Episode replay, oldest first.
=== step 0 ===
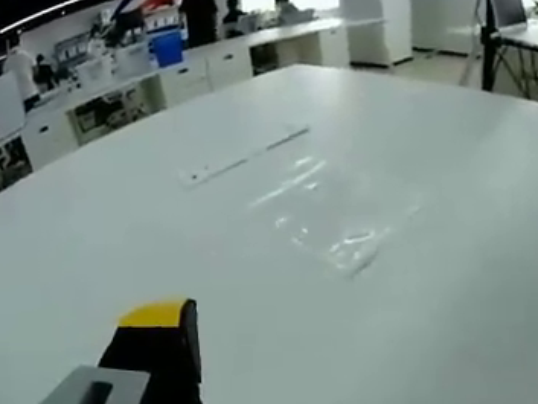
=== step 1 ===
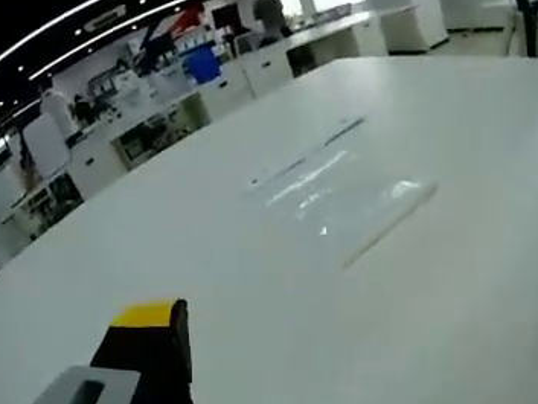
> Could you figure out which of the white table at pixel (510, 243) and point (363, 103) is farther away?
Point (363, 103).
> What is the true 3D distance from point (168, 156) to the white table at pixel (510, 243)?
97.0 cm.
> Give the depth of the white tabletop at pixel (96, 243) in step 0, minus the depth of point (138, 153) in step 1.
-343.3 cm.
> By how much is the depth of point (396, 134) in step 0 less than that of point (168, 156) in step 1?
43.6 cm.
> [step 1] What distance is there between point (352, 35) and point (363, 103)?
249.9 cm.
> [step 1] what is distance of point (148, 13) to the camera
503.8 cm.
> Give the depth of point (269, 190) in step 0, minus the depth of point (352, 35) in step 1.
-223.3 cm.
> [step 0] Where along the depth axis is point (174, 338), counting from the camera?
9.8 cm.
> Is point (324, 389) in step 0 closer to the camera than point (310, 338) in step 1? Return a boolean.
True
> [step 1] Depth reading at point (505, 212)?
28.2 cm.
